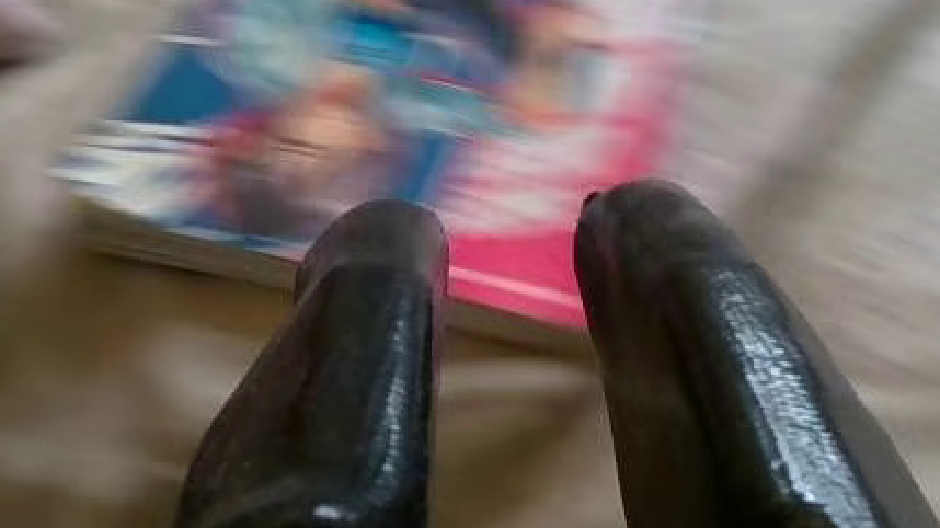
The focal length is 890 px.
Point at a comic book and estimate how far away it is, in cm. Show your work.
Location: (459, 31)
Edge pixels: (183, 19), (673, 130)
Apparent size = sqrt((673 - 183)^2 + (130 - 19)^2) = 502 px
Real size ≈ 14.7 cm
Depth = focal length * real size / apparent size = 890 * 14.7 / 502 = 26.1 cm
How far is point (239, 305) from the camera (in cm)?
21.5
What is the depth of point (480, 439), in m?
0.199
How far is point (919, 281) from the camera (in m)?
0.230
